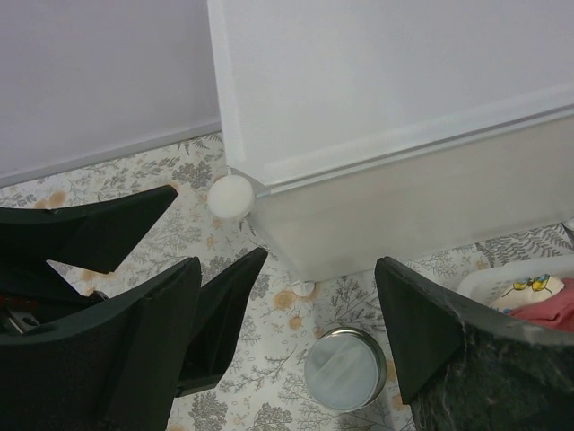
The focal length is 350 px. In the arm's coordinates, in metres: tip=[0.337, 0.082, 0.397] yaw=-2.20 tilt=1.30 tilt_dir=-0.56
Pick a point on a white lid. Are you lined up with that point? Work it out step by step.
White lid: at (342, 372)
Going straight down, the gripper lands at: (341, 327)
Gap right in the picture ≈ 0.001 m
Gap up in the picture ≈ -0.042 m
Picture right, in the arm's axes = (cos(yaw), sin(yaw)) = (cos(-2.20), sin(-2.20)) = (-0.589, -0.808)
Picture up, in the arm's axes = (-sin(yaw), cos(yaw)) = (0.808, -0.589)
Move = gap right × picture right + gap up × picture up = 0.001 × (-0.589, -0.808) + (-0.042) × (0.808, -0.589) = (-0.035, 0.024) m
Goal = tip + move = (0.337, 0.082) + (-0.035, 0.024) = (0.302, 0.106) m
Length of the move = √((-0.035)² + 0.024²) = 0.042 m
Lined up (within 0.02 m)? 0.042 ≥ 0.02, so no
